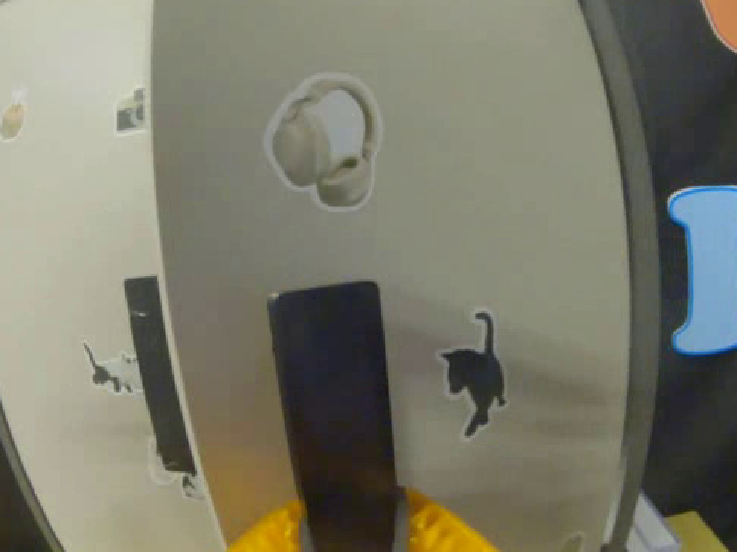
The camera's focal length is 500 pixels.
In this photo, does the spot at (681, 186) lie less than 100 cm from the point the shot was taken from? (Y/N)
Y.

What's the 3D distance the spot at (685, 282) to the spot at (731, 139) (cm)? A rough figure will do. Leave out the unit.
31

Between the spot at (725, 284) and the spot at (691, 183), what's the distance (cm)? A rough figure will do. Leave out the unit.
21

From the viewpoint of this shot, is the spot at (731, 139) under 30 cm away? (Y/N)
N.

